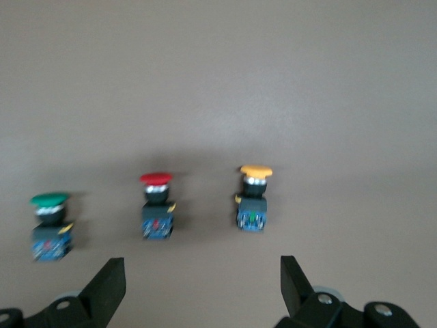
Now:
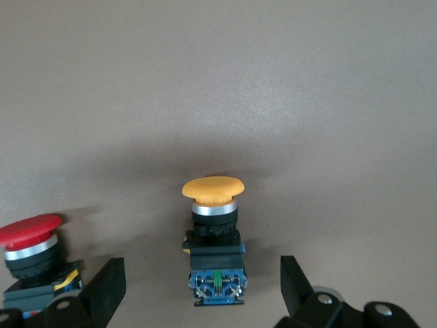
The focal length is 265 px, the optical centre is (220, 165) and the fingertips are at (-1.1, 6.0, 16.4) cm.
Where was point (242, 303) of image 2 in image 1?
[262, 232]
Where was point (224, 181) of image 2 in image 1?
[263, 167]
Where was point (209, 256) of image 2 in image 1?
[250, 203]
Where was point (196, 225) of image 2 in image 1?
[245, 188]
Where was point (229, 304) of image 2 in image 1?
[255, 231]
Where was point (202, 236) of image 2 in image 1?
[247, 194]
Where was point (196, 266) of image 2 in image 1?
[243, 207]
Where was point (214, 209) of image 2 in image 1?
[255, 181]
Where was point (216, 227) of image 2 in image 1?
[255, 190]
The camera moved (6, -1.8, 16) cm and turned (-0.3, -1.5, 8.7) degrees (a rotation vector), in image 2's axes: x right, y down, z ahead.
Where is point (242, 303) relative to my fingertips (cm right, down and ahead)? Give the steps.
Same point in image 1: (262, 232)
Lens distortion: small
Corrected for the turn = (262, 232) rotated by (0.3, 1.5, -8.7) degrees = (279, 223)
Shift in y = 223 - 303 = -80 px
Pixels from centre = 223 - 165 = 58 px
Depth = (focal length × move down - pixels from centre × move ahead) / shift = (265 × (-1.8) - 58 × 16) / (-80) = (-477 - 928) / (-80) = -1405 / (-80) = 17.6 cm
Right of the camera = (x - centre x) × depth / focal length = (242 - 220) × 17.6 / 265 = 1.5 cm
Down from the camera = (y - centre y) × depth / focal length = (303 - 165) × 17.6 / 265 = 9.2 cm
Offset = (right, down, depth) - fingertips = (1.5, 9.2, 17.6) - (-1.1, 6.0, 16.4) = (2.6, 3.2, 1.2) cm
Between the fingers? no
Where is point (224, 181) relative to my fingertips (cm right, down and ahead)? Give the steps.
Same point in image 1: (263, 167)
Lens distortion: small
Corrected for the turn = (263, 167) rotated by (0.3, 1.5, -8.7) degrees = (270, 159)
Shift in x = 270 - 224 = 46 px
Pixels from centre = 270 - 220 = 50 px
Depth = (focal length × move right - pixels from centre × move ahead) / shift = (265 × 6 - 50 × 16) / 46 = (1590 - 800) / 46 = 790 / 46 = 17.2 cm
Right of the camera = (x - centre x) × depth / focal length = (224 - 220) × 17.2 / 265 = 0.3 cm
Down from the camera = (y - centre y) × depth / focal length = (181 - 165) × 17.2 / 265 = 1.0 cm
Offset = (right, down, depth) - fingertips = (0.3, 1.0, 17.2) - (-1.1, 6.0, 16.4) = (1.4, -5.0, 0.8) cm
Between the fingers? no
